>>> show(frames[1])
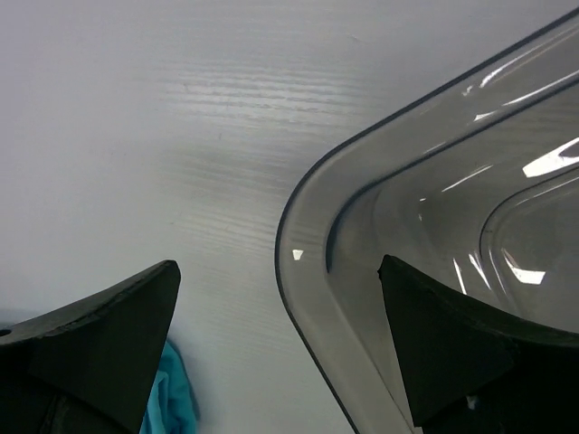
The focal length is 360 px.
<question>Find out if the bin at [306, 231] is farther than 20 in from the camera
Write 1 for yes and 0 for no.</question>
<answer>0</answer>
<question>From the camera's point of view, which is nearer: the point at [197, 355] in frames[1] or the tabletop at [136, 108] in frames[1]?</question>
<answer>The tabletop at [136, 108] in frames[1]</answer>
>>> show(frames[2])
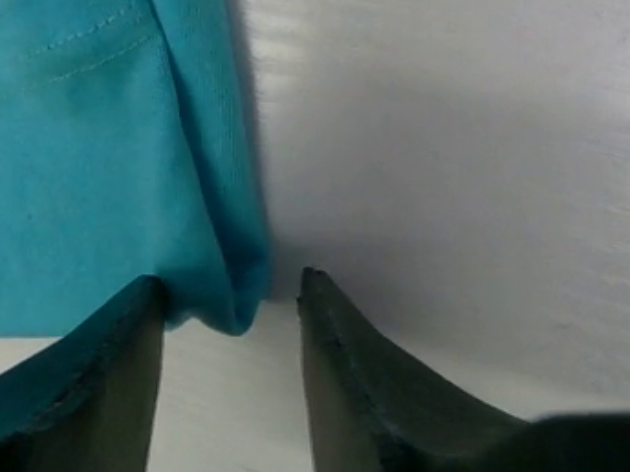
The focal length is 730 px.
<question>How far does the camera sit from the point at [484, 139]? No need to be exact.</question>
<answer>5 in</answer>
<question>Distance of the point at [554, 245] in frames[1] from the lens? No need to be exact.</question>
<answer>7 in</answer>
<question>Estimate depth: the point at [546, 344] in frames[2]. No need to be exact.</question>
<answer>6 in</answer>
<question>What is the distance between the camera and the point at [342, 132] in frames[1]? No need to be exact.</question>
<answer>7 in</answer>
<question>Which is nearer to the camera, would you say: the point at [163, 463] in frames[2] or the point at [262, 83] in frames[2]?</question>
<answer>The point at [262, 83] in frames[2]</answer>
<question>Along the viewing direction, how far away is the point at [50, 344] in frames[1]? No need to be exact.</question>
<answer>3 in</answer>
